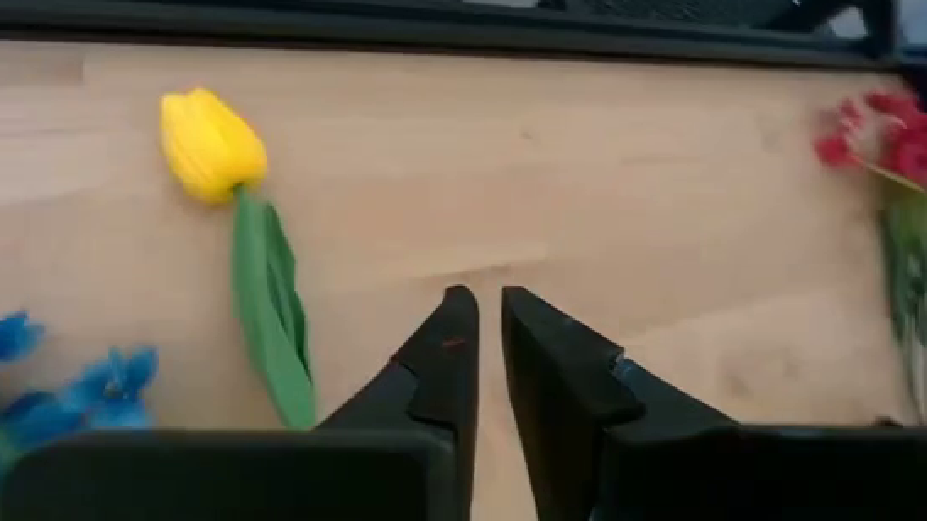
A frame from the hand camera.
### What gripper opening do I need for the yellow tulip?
To grasp the yellow tulip, the gripper must open about 3 cm.

